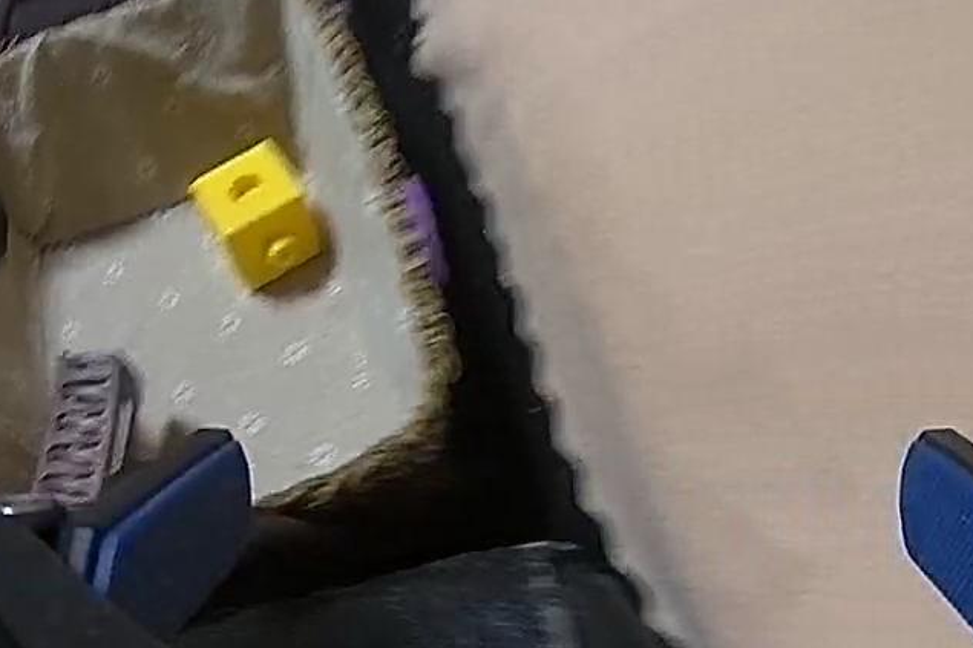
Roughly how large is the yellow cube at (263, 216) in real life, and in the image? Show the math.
True size ≈ 5.0 cm
Edges: (230, 160), (295, 269)
Size in pixels = √((295 - 230)² + (269 - 160)²) = 127 px
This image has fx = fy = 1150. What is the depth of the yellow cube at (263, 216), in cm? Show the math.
Distance = focal length × true size / size in pixels = 1150 × 5.0 / 127 = 45.3 cm
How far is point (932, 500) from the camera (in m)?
0.116
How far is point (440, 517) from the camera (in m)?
0.313
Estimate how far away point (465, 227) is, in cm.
34.8
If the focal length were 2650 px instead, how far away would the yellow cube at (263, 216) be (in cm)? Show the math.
Distance = focal length × true size / size in pixels = 2650 × 5.0 / 127 = 104.3 cm
